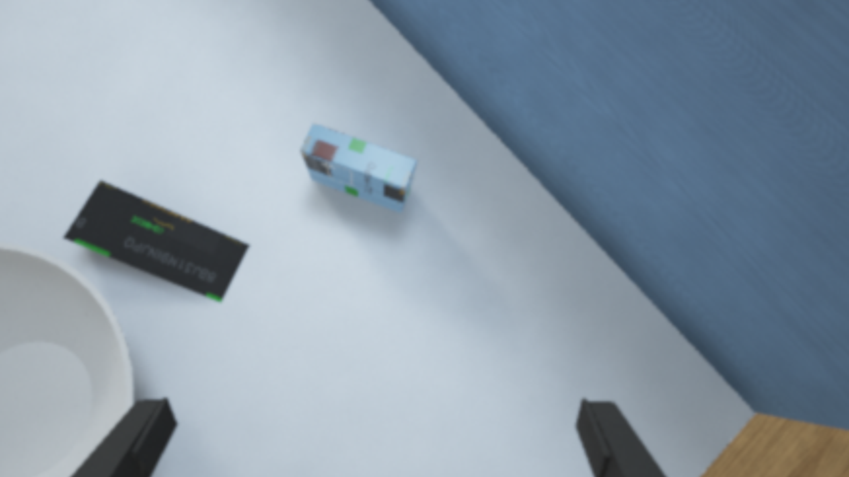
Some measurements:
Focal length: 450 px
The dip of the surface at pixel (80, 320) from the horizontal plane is 45°.
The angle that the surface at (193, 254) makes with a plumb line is 77°.
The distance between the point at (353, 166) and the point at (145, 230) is 0.191 meters.
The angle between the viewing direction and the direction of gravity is 14°.
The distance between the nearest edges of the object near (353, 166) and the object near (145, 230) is 0.081 meters.
